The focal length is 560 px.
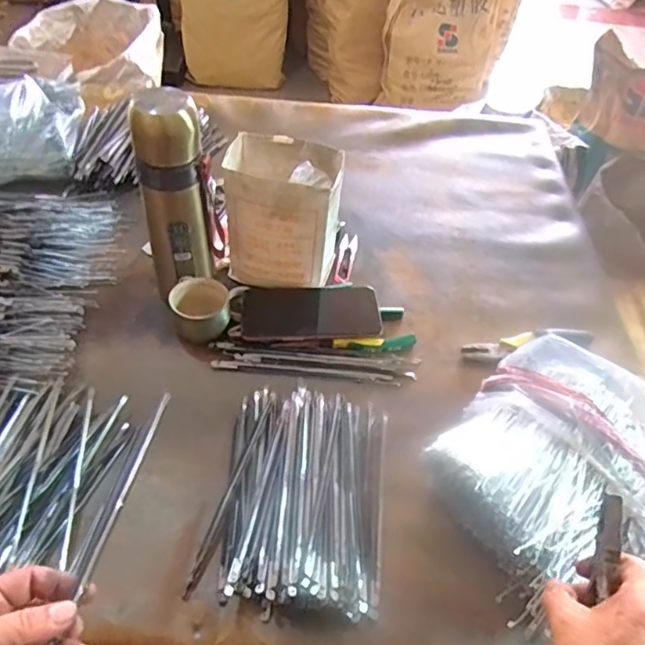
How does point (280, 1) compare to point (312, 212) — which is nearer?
point (312, 212)

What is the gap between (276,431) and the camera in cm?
53.5

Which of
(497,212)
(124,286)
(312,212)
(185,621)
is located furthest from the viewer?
(497,212)

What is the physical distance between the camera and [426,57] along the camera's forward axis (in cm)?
204.5

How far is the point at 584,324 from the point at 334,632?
1.515ft

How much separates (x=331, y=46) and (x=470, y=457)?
2056 mm

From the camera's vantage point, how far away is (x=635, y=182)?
4.282ft

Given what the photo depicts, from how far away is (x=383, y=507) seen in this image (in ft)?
1.656

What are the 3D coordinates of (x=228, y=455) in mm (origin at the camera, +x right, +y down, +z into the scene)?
(-87, 124, 526)

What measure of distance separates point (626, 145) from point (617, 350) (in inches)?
36.33

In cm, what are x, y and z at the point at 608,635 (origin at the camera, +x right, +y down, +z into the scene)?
(16.8, 18.4, 33.2)

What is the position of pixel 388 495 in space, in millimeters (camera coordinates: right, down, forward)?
(60, 158, 513)

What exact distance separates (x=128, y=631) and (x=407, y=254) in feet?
1.725

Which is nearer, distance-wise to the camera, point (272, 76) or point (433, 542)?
point (433, 542)

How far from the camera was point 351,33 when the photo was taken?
6.831 ft

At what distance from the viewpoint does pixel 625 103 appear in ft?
4.357

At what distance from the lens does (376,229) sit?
2.563ft

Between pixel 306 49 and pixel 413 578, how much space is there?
2467 mm

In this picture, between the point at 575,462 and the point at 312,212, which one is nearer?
the point at 575,462

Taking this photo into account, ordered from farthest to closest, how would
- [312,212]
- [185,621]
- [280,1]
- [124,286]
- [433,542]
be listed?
[280,1]
[124,286]
[312,212]
[433,542]
[185,621]

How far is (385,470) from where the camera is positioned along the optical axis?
1.734ft

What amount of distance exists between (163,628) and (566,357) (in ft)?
1.395

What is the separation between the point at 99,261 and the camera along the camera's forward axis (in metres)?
0.670
